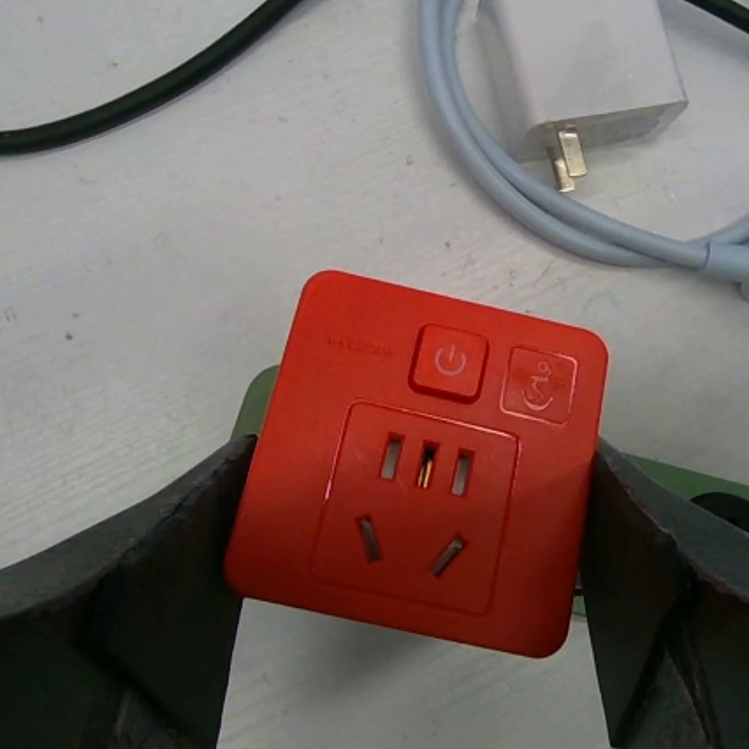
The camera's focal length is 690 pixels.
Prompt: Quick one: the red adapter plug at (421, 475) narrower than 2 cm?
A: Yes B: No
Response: B

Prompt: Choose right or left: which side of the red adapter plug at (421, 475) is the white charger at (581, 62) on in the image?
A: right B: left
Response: A

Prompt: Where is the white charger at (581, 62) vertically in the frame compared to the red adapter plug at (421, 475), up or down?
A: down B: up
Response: B

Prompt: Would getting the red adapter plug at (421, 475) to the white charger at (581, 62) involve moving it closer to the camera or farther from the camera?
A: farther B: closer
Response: A

